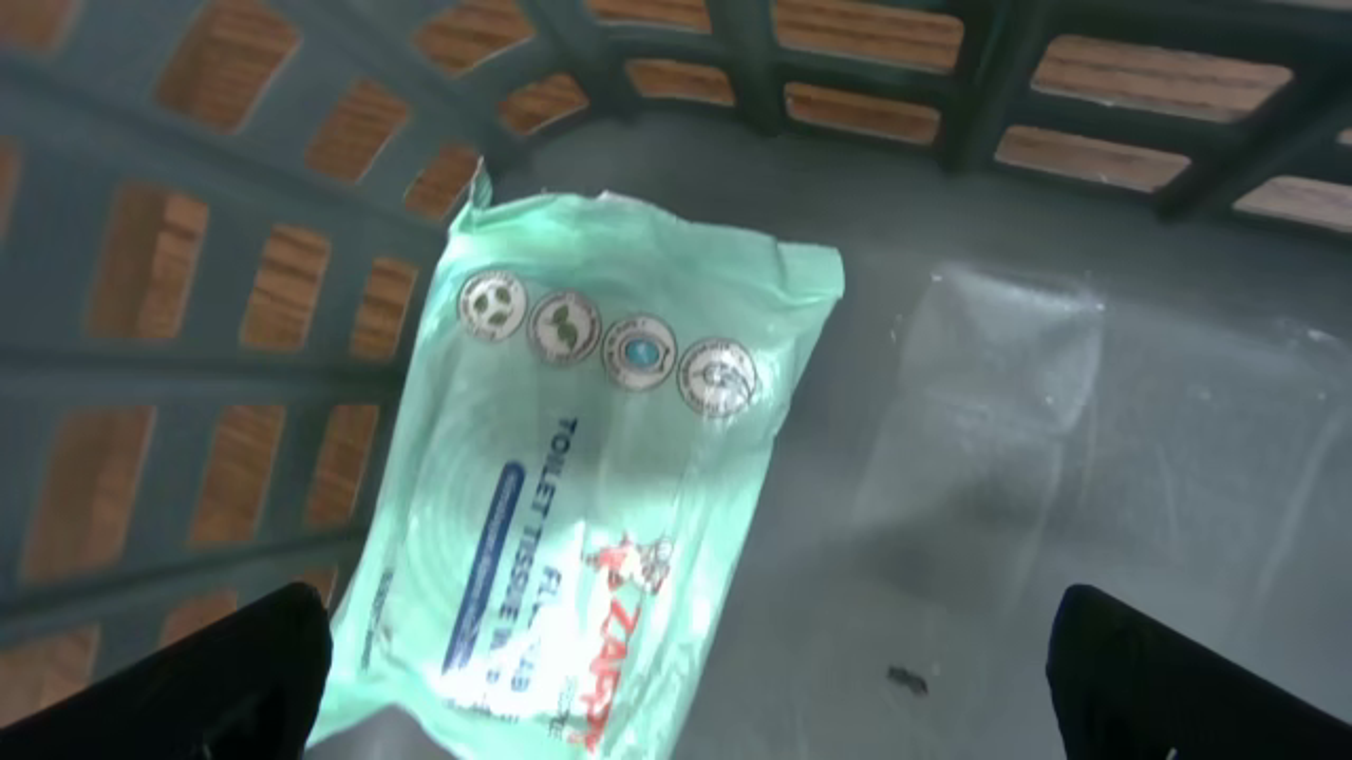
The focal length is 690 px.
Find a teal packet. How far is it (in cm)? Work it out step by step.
Position in the image: (622, 326)
Endpoints: (391, 443), (740, 544)
Apparent size = sqrt((740 - 391)^2 + (544 - 443)^2) = 363 px
Physical size: about 7.4 cm
Distance from the camera = focal length * physical size / apparent size = 690 * 7.4 / 363 = 14.1 cm
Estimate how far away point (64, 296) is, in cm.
9.0
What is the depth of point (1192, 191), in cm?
10.4
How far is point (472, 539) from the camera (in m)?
0.137
